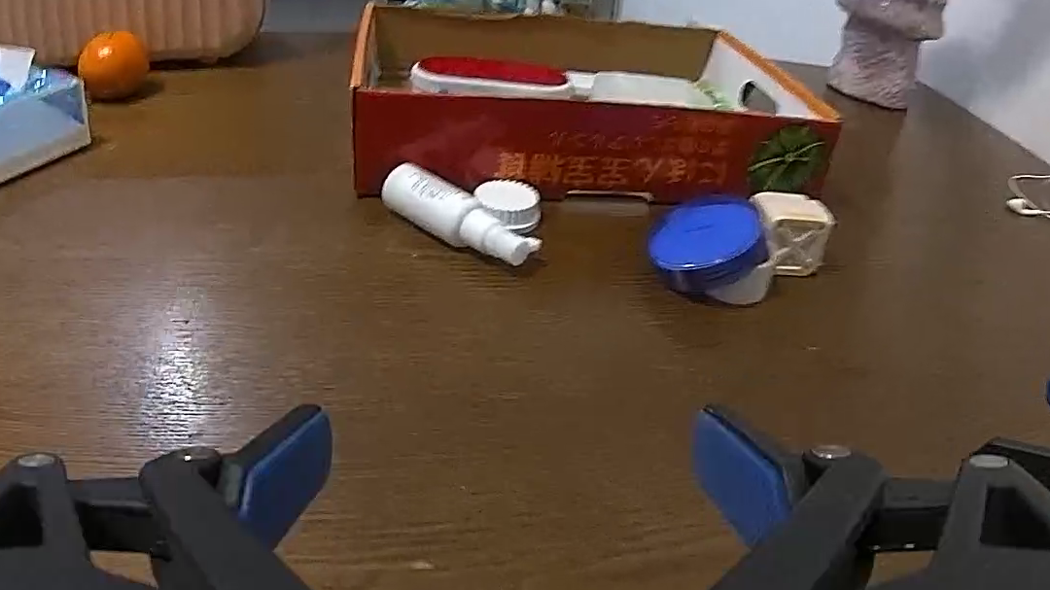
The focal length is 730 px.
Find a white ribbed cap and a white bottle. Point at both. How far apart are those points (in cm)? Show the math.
White ribbed cap: at (509, 203), depth ≈ 42.2 cm
White bottle: at (456, 211), depth ≈ 39.2 cm
Offset in the image plane ≈ 2.9 cm
Depth offset = 42.2 − 39.2 = 3.0 cm
Total distance = √(offset in the image plane² + depth offset²) = √(2.9² + 3.0²) = 4.2 cm
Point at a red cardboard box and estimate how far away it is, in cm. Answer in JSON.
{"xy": [597, 162], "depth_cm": 45.1}
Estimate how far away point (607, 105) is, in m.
0.43
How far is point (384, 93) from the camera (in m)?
0.41
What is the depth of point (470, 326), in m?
0.35
